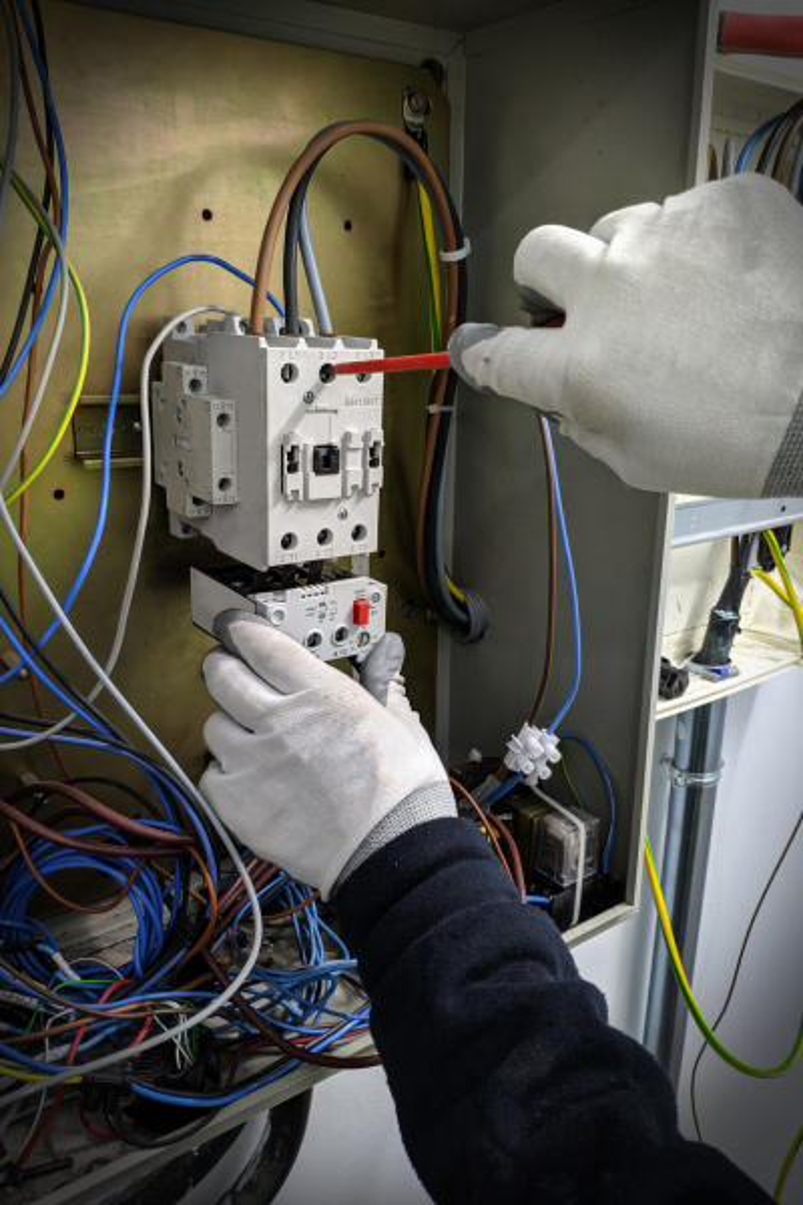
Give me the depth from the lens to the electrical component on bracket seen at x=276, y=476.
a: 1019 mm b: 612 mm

b

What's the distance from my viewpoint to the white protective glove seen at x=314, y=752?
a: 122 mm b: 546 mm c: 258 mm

b

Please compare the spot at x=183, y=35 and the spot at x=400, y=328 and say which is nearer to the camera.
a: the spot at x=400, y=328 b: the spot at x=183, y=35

b

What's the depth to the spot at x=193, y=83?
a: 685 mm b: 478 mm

a

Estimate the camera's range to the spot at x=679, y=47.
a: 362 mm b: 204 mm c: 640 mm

c

